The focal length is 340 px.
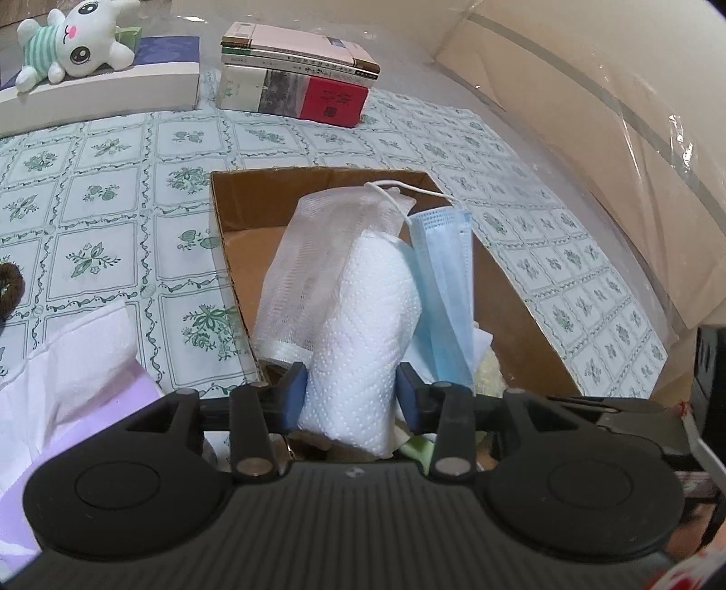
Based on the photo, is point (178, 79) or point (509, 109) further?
point (509, 109)

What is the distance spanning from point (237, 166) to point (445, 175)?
32.0 cm

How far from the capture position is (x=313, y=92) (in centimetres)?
44.1

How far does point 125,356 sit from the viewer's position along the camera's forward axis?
0.379ft

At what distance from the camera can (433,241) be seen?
6.36 inches

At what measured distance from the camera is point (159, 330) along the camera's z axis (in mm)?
210

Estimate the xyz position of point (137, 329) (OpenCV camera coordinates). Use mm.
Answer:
(-154, 29, 204)

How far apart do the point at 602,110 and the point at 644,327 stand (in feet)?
2.595

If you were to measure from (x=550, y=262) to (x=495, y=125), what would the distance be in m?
0.626

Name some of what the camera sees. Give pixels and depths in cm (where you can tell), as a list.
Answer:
- cardboard box [218,204]
- stacked books [295,86]: 42.8 cm

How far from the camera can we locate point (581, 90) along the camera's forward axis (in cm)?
85.3

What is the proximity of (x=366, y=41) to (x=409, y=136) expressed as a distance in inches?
33.60

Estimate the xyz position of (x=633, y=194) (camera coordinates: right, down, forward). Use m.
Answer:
(0.899, -0.301, 0.783)

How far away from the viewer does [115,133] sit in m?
0.310

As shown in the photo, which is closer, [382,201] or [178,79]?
[382,201]

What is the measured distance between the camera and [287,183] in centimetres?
26.7

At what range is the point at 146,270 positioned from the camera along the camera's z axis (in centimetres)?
23.2

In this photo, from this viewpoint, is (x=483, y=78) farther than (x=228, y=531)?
Yes
